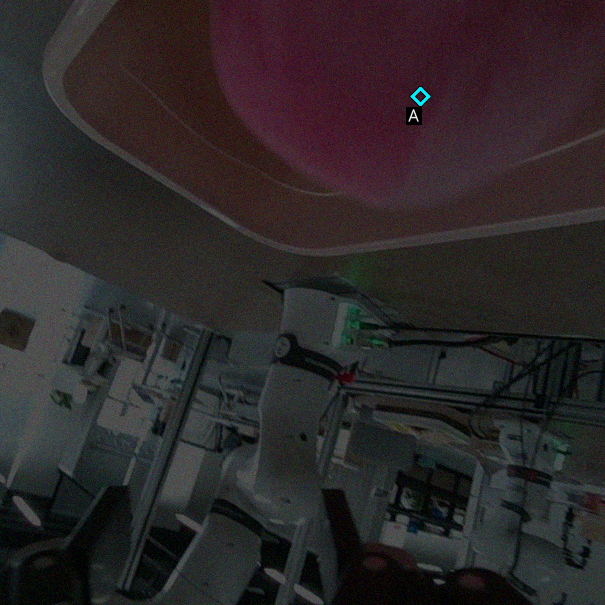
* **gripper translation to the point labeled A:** Right by 0.10 m, up by 0.17 m, forward by 0.14 m
